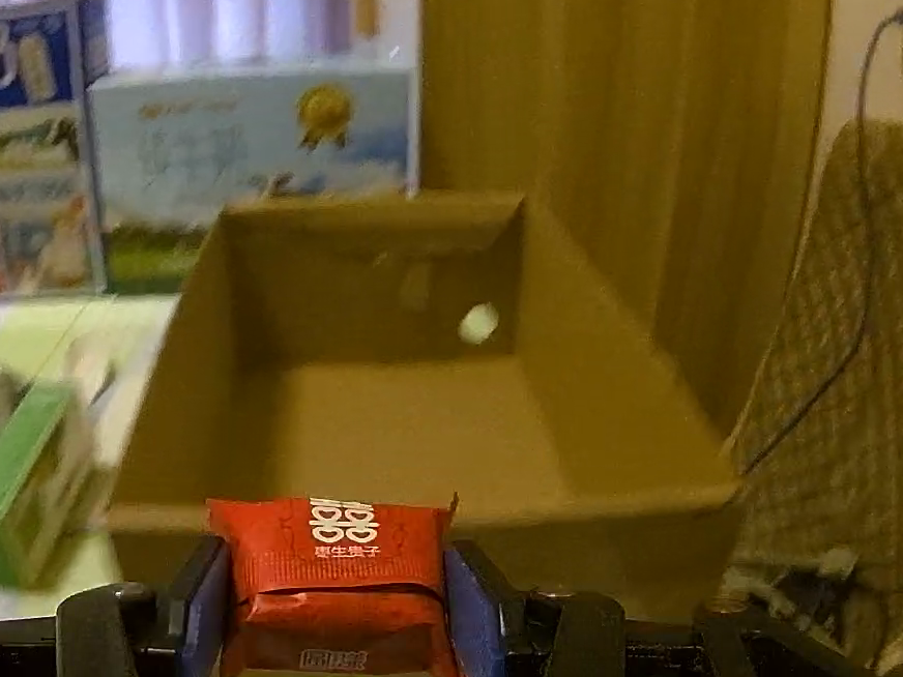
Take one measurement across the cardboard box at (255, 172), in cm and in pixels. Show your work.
True size ~ 27.4 cm
Endpoints: (100, 185), (418, 159)
Size in the image = sqrt((418 - 100)**2 + (185 - 159)**2) = 319 px
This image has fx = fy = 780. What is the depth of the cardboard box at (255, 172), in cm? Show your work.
Depth = focal length * true size / size in the image = 780 * 27.4 / 319 = 67.0 cm
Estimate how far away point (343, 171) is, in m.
0.639
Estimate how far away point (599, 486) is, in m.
0.387
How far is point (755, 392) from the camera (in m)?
0.827
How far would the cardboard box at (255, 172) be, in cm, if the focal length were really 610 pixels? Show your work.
Depth = focal length * true size / size in the image = 610 * 27.4 / 319 = 52.4 cm
